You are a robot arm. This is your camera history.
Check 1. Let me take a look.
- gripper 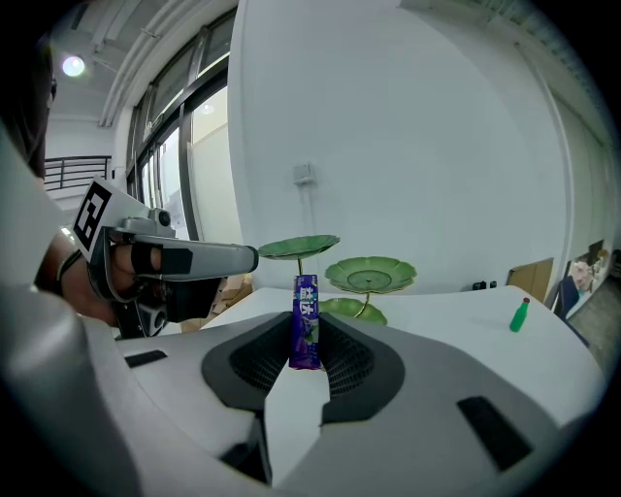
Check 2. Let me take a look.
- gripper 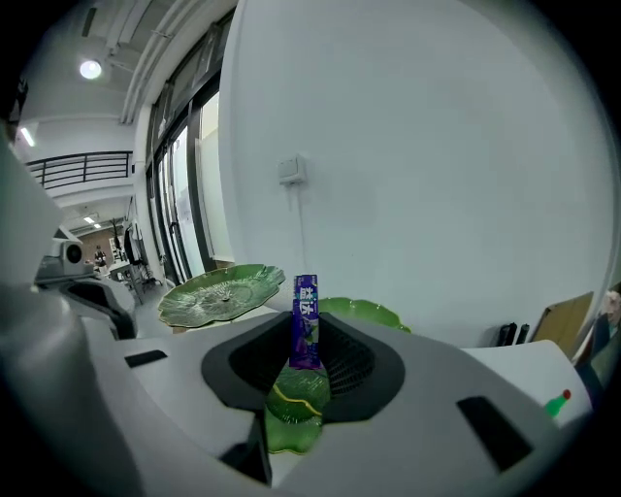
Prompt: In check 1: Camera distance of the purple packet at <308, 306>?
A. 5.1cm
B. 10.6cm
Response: B.

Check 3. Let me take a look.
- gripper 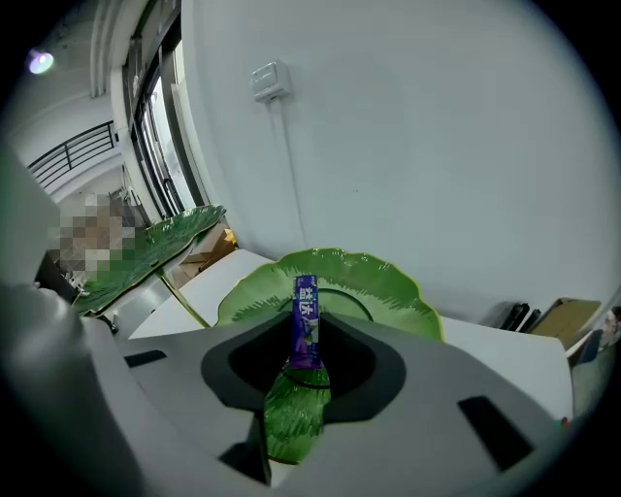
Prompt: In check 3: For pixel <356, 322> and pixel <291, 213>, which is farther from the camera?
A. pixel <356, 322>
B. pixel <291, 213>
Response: B.

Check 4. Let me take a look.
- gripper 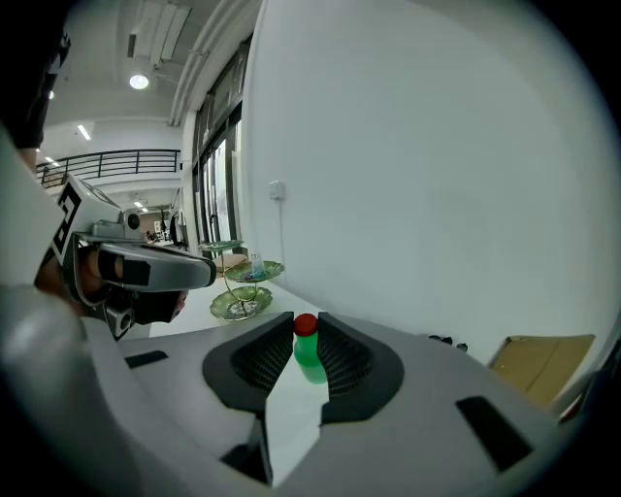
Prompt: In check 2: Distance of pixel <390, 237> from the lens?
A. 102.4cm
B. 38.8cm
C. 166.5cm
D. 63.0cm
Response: B.

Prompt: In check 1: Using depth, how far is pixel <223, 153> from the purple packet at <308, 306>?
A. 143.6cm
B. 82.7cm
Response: A.

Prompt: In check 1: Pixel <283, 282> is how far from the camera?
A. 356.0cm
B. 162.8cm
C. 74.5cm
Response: C.

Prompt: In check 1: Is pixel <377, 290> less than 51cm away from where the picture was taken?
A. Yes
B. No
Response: A.

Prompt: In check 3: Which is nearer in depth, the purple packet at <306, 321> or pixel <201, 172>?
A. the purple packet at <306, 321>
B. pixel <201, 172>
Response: A.

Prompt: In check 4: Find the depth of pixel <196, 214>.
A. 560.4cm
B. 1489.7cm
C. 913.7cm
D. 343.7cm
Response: D.

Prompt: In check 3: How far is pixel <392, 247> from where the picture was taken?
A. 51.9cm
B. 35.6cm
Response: B.

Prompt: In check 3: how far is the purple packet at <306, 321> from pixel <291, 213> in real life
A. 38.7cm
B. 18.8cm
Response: A.

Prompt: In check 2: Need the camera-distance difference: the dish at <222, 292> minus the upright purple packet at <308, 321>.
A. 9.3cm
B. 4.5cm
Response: A.

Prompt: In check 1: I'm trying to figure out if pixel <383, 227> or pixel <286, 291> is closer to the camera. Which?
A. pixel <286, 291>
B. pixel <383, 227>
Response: B.

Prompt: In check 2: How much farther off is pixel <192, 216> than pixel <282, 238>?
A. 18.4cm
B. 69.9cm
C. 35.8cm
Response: B.

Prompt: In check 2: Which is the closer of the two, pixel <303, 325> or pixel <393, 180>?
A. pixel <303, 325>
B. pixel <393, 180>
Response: A.

